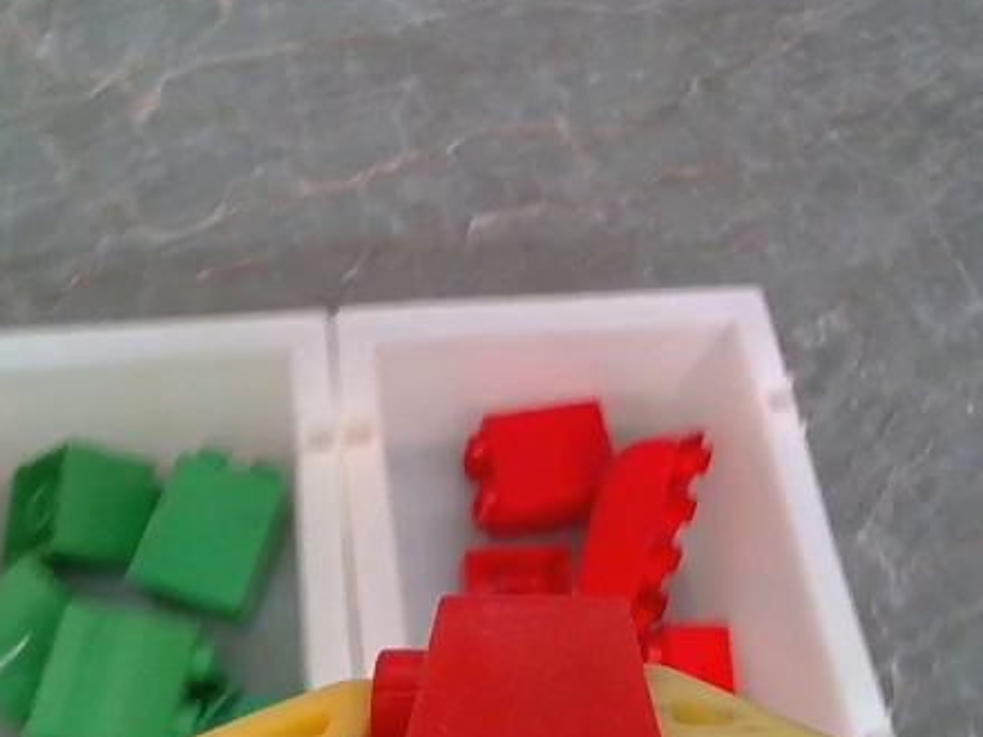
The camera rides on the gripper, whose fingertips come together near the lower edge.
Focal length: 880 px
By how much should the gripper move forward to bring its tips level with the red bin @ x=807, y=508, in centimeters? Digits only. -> 12.1
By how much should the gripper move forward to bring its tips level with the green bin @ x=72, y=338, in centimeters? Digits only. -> 12.8
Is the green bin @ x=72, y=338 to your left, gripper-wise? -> yes
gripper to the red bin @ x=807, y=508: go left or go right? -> right
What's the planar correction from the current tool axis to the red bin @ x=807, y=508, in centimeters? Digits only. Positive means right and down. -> [7.4, 5.1]
